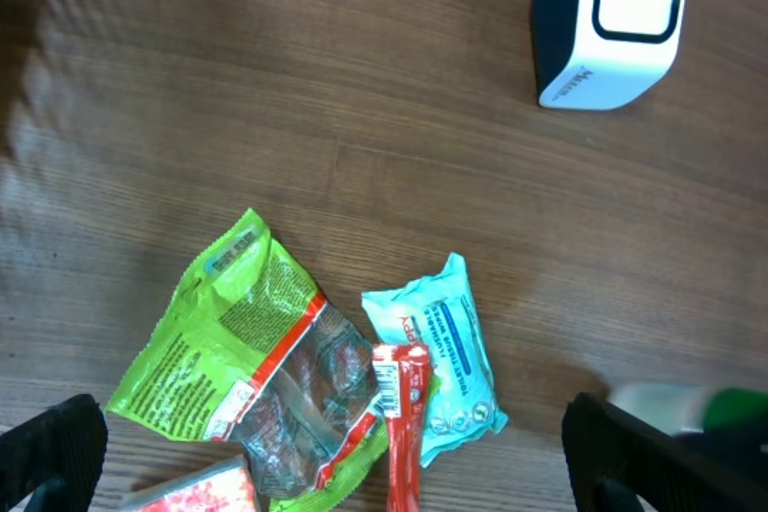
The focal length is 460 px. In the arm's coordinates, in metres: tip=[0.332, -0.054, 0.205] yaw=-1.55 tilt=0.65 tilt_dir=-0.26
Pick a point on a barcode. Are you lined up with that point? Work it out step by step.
Barcode: at (384, 369)
Spot straight below the gripper: (272, 364)
Offset right in the picture ≈ 0.068 m
Offset up in the picture ≈ -0.003 m
Picture right, in the arm's axes = (cos(yaw), sin(yaw)) = (cos(-1.55), sin(-1.55)) = (0.021, -1.000)
Picture up, in the arm's axes = (-sin(yaw), cos(yaw)) = (1.000, 0.021)
Move = offset right * picture right + offset up * picture up = 0.068 * (0.021, -1.000) + (-0.003) * (1.000, 0.021) = (-0.002, -0.068) m
New position = tip + move = (0.332, -0.054) + (-0.002, -0.068) = (0.330, -0.122) m
Length of the move = sqrt((-0.002)^2 + (-0.068)^2) = 0.068 m
Lined up (within 0.02 m)? 0.068 >= 0.02, so no
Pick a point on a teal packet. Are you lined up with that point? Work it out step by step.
Teal packet: at (423, 313)
Spot straight below the gripper: (272, 364)
Offset right in the picture ≈ 0.099 m
Offset up in the picture ≈ 0.031 m
Picture right, in the arm's axes = (cos(yaw), sin(yaw)) = (cos(-1.55), sin(-1.55)) = (0.021, -1.000)
Picture up, in the arm's axes = (-sin(yaw), cos(yaw)) = (1.000, 0.021)
Move = offset right * picture right + offset up * picture up = 0.099 * (0.021, -1.000) + 0.031 * (1.000, 0.021) = (0.033, -0.098) m
New position = tip + move = (0.332, -0.054) + (0.033, -0.098) = (0.365, -0.152) m
Length of the move = sqrt(0.033^2 + (-0.098)^2) = 0.103 m
Lined up (within 0.02 m)? 0.103 >= 0.02, so no
